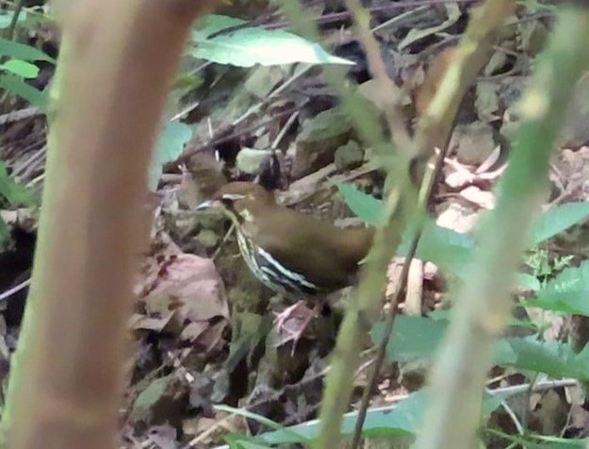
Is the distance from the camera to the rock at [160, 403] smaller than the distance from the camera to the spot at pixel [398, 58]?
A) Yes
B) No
A
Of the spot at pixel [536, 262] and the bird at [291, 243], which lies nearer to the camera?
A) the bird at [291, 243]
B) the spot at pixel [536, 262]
B
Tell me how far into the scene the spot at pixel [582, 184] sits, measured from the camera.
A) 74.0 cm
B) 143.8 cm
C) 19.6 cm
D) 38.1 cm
B
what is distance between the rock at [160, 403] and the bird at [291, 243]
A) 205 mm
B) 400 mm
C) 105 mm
A
